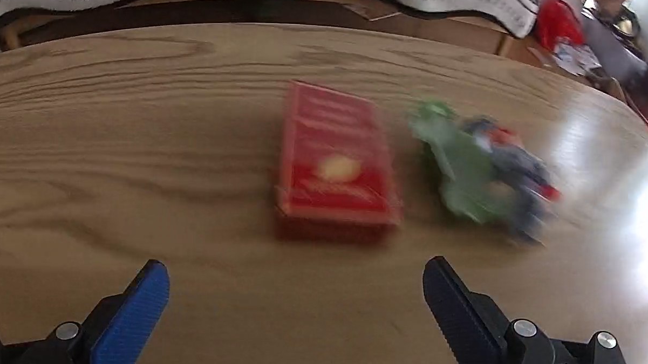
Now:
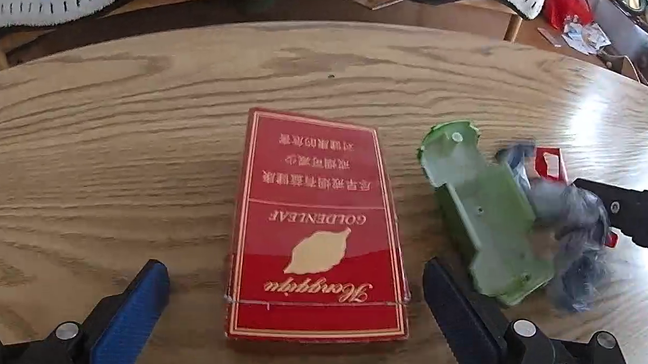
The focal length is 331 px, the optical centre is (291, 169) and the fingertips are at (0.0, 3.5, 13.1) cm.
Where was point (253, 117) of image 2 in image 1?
[293, 84]
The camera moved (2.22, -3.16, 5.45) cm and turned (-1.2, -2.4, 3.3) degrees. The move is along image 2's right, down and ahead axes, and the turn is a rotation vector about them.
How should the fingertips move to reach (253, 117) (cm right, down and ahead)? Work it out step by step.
Match in image 1: (293, 84)
Lens distortion: small
Corrected for the turn = (293, 84) rotated by (1.2, 2.4, -3.3) degrees = (302, 76)
Disparity in x = 302 - 253 = 49 px
Pixels from centre = 302 - 291 = 11 px
Depth = (focal length * move right - pixels from centre * move ahead) / disparity = (331 * 2.22 - 11 * 5.45) / 49 = (734.82 - 59.95) / 49 = 674.87 / 49 = 13.8 cm
Right of the camera = (x - centre x) * depth / focal length = (253 - 291) * 13.8 / 331 = -1.6 cm
Down from the camera = (y - centre y) * depth / focal length = (117 - 169) * 13.8 / 331 = -2.2 cm
Offset = (right, down, depth) - fingertips = (-1.6, -2.2, 13.8) - (0.0, 3.5, 13.1) = (-1.6, -5.7, 0.7) cm
Between the fingers? no
